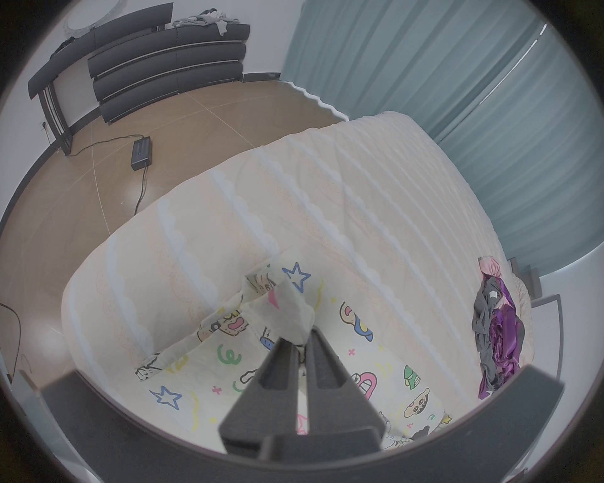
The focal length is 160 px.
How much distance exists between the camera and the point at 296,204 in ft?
0.661

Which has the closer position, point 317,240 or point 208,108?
point 317,240

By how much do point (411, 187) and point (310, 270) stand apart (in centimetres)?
33.1

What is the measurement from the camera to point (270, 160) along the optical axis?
8.64 inches

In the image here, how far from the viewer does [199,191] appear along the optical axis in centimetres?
16.8

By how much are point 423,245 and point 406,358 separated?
0.197 m

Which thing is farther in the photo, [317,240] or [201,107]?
[201,107]

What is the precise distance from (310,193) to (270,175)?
0.196 ft

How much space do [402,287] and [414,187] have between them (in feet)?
0.879

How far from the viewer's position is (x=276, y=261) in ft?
0.521

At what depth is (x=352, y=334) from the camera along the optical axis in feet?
0.494

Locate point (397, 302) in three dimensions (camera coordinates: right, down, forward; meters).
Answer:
(0.130, 0.083, 0.194)

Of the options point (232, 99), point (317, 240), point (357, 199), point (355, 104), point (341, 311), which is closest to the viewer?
point (341, 311)

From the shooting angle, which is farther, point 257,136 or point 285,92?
point 285,92

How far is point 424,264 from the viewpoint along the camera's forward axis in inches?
9.51

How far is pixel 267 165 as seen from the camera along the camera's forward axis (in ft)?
0.703

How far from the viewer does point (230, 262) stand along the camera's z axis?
0.150 metres

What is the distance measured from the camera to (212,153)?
692 millimetres

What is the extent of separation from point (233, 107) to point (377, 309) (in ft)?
4.478

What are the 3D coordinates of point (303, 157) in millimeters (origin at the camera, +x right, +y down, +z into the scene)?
(2, -135, 242)

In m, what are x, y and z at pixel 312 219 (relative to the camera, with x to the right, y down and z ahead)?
(0.014, -0.028, 0.200)

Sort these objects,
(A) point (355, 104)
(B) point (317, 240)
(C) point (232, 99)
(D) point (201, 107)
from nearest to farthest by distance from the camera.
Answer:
(B) point (317, 240)
(D) point (201, 107)
(C) point (232, 99)
(A) point (355, 104)

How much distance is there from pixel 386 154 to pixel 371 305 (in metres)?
0.362
